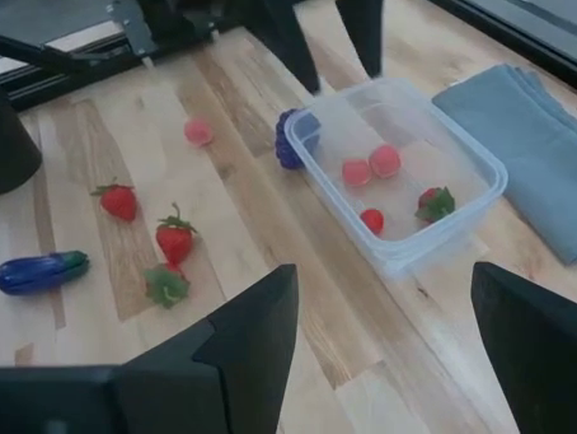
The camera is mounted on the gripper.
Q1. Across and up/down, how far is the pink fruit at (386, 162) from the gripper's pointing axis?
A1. In the gripper frame, pointing the fingers straight at the pink fruit at (386, 162) calls for a shift of 2.7cm to the right and 4.7cm down.

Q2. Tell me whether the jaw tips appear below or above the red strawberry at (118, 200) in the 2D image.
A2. The jaw tips appear below the red strawberry at (118, 200) in the 2D image.

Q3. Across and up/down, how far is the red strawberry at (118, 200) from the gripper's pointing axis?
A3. Move the gripper 24.3cm to the left and 8.3cm down.

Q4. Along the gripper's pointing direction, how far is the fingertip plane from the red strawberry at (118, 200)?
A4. 29.4cm from the fingertips.

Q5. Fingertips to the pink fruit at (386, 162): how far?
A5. Estimated at 31.0cm.

